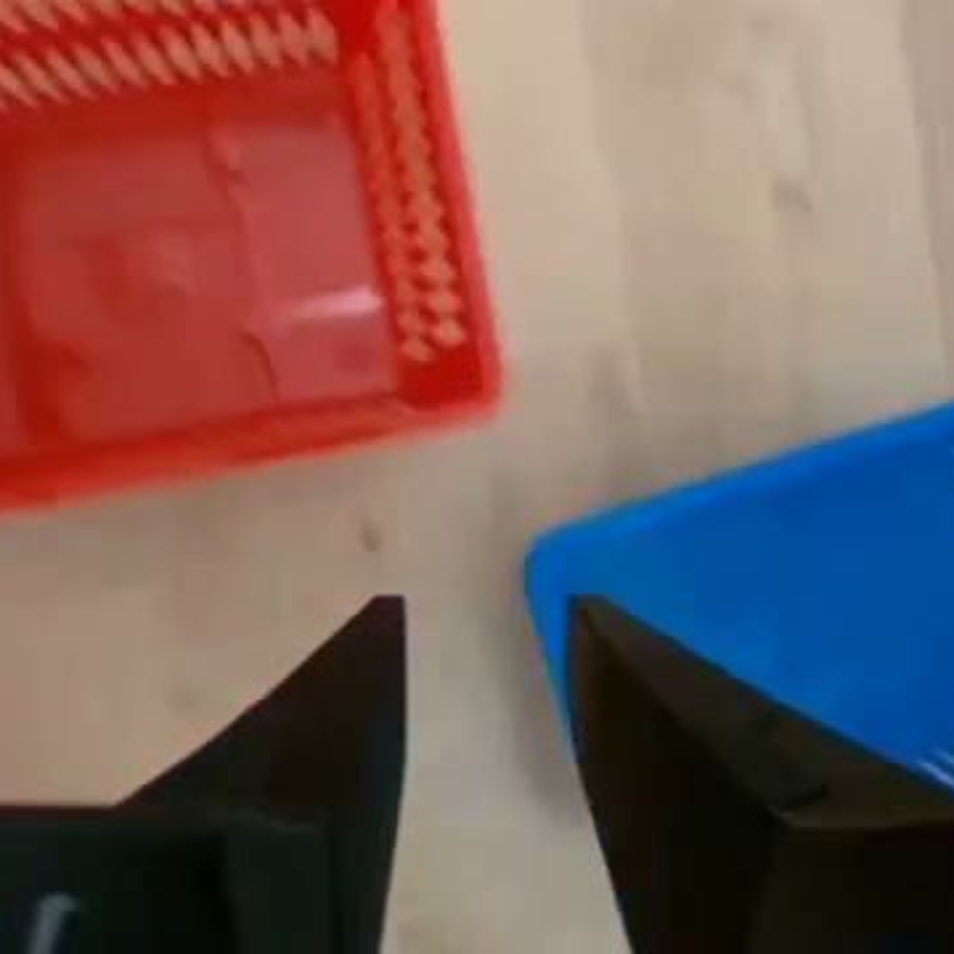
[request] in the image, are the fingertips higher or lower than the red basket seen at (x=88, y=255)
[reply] lower
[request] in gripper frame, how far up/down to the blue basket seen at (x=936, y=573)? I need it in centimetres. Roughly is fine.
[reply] 5 centimetres down
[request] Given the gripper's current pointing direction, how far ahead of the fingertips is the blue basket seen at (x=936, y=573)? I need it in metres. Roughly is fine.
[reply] 0.13 metres
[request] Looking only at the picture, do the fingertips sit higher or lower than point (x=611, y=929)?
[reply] higher
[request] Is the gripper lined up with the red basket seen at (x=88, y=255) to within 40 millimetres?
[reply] no
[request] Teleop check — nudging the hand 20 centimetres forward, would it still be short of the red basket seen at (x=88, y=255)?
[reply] no
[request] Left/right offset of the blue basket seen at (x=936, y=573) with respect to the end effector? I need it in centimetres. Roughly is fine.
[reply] 14 centimetres right
